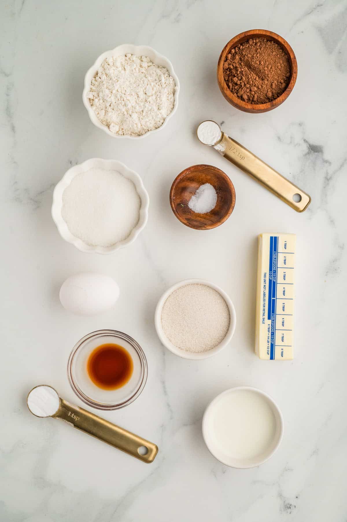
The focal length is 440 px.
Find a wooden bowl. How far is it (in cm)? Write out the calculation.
Position in the image: (237, 99)
Edge pixels: (244, 111), (268, 31)
Apparent span = sqrt((268 - 244)**2 + (111 - 31)**2) = 84 px
True span ~ 7.6 cm
Distance from the camera = focal length * true span / apparent span = 440 * 7.6 / 84 = 39.8 cm
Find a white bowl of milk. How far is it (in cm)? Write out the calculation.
Position in the image: (242, 427)
Edge pixels: (224, 463), (260, 390)
Apparent span = sqrt((260 - 224)**2 + (463 - 390)**2) = 81 px
True span ~ 7.8 cm
Distance from the camera = focal length * true span / apparent span = 440 * 7.8 / 81 = 42.4 cm
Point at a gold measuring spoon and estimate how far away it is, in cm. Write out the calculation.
Position in the image: (88, 423)
Edge pixels: (29, 393), (155, 455)
Apparent span = sqrt((155 - 29)**2 + (455 - 393)**2) = 140 px
True span ~ 13.5 cm
Distance from the camera = focal length * true span / apparent span = 440 * 13.5 / 140 = 42.4 cm
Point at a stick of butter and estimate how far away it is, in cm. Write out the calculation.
Position in the image: (275, 296)
Edge pixels: (273, 359), (277, 234)
Apparent span = sqrt((277 - 273)**2 + (359 - 234)**2) = 125 px
True span ~ 12.0 cm
Distance from the camera = focal length * true span / apparent span = 440 * 12.0 / 125 = 42.2 cm
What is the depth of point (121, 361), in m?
0.43
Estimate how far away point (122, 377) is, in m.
0.43
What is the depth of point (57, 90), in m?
0.43
